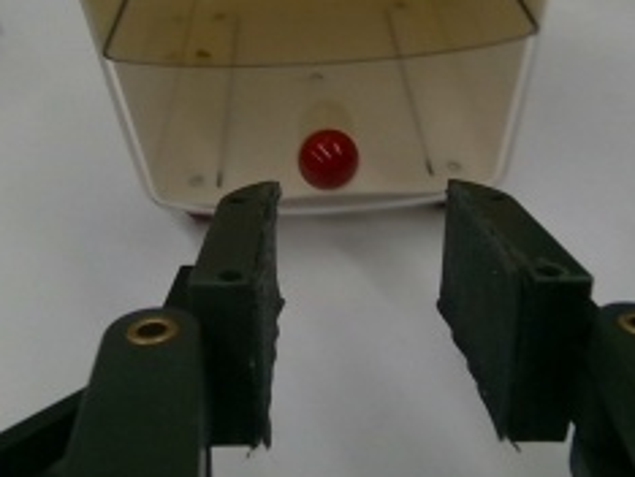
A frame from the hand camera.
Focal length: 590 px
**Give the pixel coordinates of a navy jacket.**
No navy jacket in view, so I can't say.

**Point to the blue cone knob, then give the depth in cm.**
I don't see the blue cone knob anywhere in the frame.

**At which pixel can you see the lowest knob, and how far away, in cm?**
x=326, y=158, 17 centimetres

